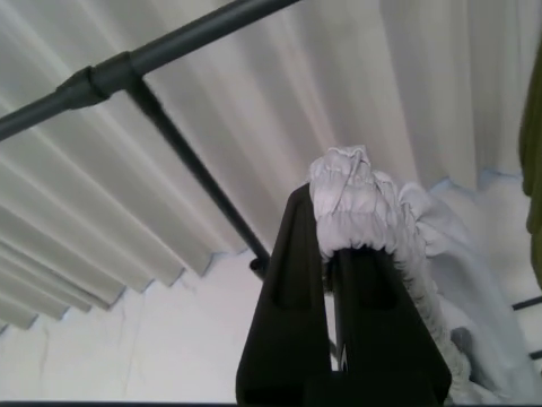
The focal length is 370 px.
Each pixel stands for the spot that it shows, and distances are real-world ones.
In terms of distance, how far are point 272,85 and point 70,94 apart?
2.630 ft

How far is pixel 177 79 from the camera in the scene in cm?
105.1

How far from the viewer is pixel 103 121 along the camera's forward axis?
3.763 feet

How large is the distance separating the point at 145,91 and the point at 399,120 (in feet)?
3.312

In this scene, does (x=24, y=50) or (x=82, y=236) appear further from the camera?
(x=82, y=236)

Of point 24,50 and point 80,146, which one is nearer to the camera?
point 24,50

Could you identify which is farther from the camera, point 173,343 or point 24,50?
point 173,343

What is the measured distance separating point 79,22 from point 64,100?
2.322 ft

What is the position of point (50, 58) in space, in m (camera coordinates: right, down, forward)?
(-0.585, -0.385, 0.991)

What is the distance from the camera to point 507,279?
1122 mm

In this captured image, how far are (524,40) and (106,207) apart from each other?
1448 millimetres

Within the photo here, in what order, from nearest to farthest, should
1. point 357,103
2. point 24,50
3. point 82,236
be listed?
point 24,50
point 357,103
point 82,236

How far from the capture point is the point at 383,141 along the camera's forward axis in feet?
4.257

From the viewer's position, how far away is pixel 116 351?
159.5 cm

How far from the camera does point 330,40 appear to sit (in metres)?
1.021

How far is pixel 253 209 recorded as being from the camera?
1.428 meters

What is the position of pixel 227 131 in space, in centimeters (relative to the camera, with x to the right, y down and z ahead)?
(-14.2, -23.5, 121.4)

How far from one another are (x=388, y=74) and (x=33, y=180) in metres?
1.181

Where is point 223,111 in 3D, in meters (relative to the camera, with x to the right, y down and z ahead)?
(-0.150, -0.290, 1.164)

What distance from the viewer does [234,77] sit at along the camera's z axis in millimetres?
1081

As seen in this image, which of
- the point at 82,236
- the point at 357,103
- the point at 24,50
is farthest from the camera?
the point at 82,236

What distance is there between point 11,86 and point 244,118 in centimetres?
64.6

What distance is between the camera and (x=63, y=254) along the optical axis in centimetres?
152.7
